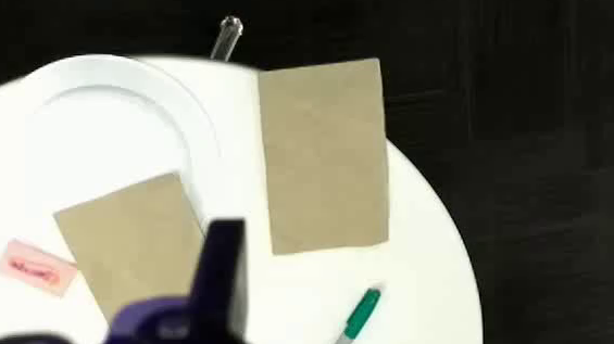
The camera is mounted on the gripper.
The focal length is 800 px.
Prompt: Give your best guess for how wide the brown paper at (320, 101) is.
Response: Something like 10.3 cm.

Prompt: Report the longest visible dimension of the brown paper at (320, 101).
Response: Around 16.1 cm long.

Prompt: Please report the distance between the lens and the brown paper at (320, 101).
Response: It's roughly 66.0 cm from the lens.

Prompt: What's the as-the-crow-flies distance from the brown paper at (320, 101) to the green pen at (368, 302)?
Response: About 19.5 cm, straight-line.

